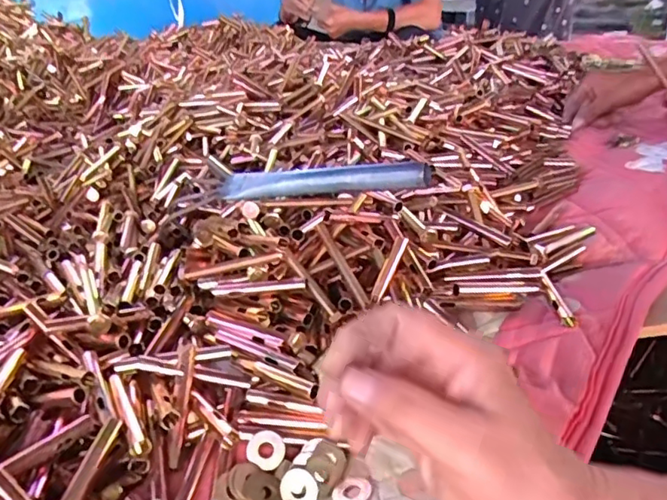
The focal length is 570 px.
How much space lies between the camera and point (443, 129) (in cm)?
73.6

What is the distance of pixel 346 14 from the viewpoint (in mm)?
1545

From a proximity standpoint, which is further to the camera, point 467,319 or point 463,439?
point 467,319

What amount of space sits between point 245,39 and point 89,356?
118.6cm

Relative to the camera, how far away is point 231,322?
469 mm

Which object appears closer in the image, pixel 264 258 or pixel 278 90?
pixel 264 258

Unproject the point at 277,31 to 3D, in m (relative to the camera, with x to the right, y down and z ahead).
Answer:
(-0.141, -0.551, 1.432)

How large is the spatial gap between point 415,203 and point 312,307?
0.17 metres

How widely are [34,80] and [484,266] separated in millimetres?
1221

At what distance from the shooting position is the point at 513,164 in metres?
0.73

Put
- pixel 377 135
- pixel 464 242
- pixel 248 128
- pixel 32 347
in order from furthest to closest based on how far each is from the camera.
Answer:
1. pixel 248 128
2. pixel 377 135
3. pixel 464 242
4. pixel 32 347

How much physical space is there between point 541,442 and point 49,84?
4.479ft

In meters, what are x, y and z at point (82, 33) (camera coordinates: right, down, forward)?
(-0.617, -0.532, 1.397)

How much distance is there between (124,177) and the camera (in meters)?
0.79

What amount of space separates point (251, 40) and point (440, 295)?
3.799 ft

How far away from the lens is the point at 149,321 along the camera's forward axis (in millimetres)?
476

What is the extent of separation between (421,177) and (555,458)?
299mm

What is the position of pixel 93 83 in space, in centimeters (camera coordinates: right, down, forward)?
(-51.6, -35.9, 122.3)

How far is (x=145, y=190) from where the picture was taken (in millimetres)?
786

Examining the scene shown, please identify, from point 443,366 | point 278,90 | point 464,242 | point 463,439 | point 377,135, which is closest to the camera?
point 463,439

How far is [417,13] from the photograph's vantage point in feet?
5.83

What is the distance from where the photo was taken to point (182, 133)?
863 mm

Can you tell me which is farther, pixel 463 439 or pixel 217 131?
pixel 217 131
